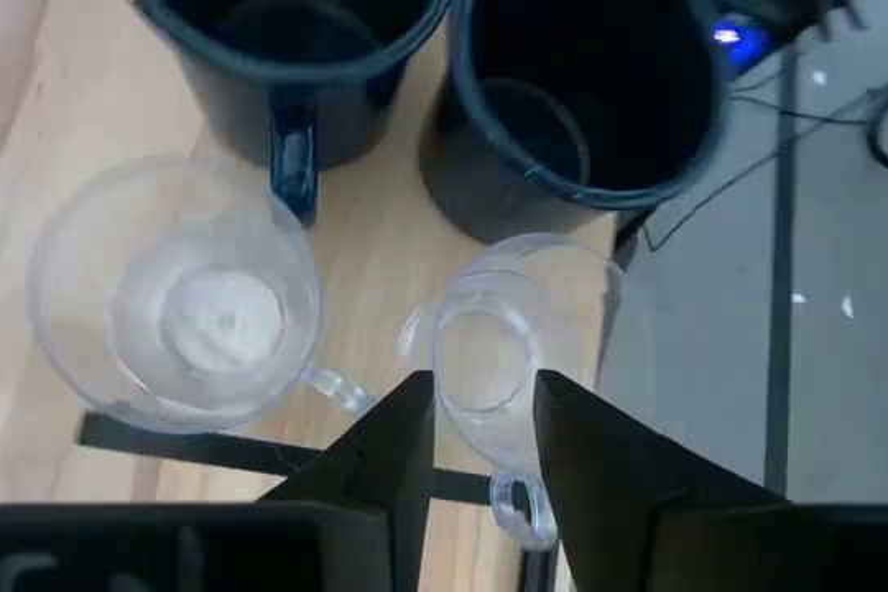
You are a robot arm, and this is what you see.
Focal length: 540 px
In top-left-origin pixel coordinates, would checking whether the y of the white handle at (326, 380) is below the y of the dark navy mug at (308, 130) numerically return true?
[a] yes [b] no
b
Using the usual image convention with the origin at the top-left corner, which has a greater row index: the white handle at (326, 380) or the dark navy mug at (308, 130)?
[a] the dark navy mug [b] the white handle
b
